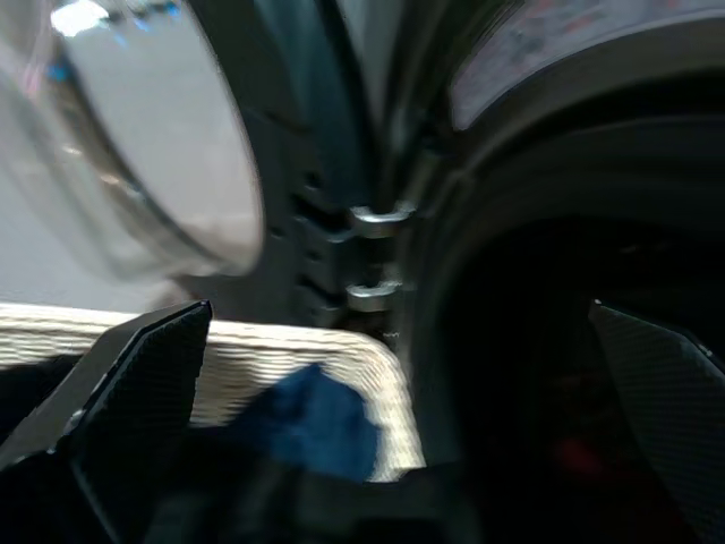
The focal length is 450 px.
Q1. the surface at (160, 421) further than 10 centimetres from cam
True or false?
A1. False

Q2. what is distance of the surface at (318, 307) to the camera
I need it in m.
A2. Roughly 0.288 metres

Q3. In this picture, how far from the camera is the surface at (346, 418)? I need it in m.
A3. Roughly 0.258 metres

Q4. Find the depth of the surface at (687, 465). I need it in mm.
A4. Roughly 77 millimetres

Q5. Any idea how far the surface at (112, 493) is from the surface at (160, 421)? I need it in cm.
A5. Roughly 1.6 centimetres

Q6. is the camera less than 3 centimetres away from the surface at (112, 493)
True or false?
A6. False

